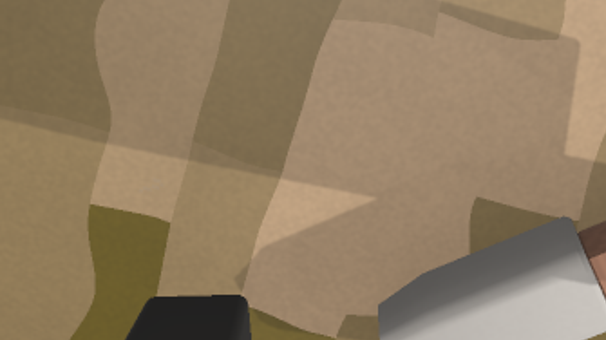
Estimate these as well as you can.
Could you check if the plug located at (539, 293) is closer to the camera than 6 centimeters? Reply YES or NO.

NO.

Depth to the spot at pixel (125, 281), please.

11.5 centimeters.

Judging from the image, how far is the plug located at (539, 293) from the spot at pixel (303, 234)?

2.7 centimeters.

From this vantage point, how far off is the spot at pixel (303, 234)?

11.2 centimeters.

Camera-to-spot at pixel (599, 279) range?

10.2 centimeters.

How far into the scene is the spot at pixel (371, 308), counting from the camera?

11.6 centimeters.

